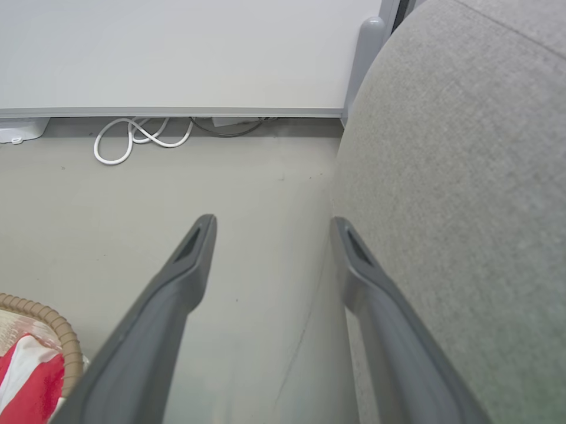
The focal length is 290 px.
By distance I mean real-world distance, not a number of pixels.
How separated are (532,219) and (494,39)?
9.8 centimetres

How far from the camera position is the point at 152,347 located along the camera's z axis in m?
0.062

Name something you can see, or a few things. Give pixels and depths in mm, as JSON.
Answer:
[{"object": "seat", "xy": [490, 206], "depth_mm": 107}]

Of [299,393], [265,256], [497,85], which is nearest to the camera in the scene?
[497,85]

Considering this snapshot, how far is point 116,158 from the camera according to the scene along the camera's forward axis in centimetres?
56.8

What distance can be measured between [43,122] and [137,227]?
414 mm

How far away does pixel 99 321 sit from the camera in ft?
1.171

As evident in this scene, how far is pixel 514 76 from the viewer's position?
117mm

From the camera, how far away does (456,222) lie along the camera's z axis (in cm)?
12.1

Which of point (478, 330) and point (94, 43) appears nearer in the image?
point (478, 330)

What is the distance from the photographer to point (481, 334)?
0.327ft

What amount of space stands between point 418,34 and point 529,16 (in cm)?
7.2

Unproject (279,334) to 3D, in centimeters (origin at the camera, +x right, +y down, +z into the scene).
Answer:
(-0.5, 15.4, 36.2)

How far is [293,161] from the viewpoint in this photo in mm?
594

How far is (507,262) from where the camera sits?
0.096 m

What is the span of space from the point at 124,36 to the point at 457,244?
0.564m

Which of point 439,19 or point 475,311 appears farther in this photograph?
point 439,19

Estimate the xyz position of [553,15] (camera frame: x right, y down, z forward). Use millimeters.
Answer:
(121, -88, 123)
